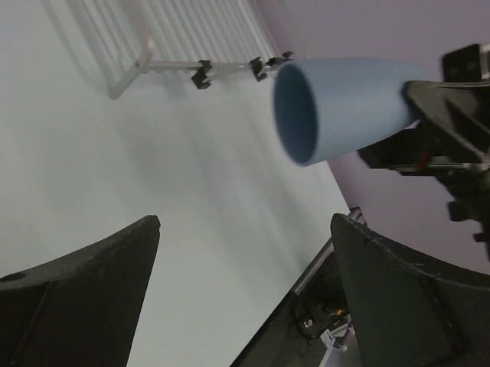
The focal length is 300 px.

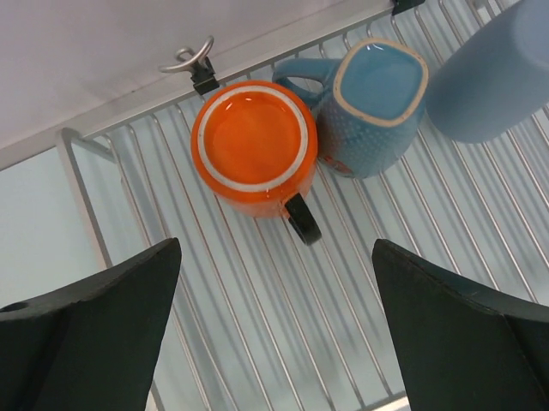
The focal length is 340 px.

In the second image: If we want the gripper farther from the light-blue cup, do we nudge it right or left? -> Left
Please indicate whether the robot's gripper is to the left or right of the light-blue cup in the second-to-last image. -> Left
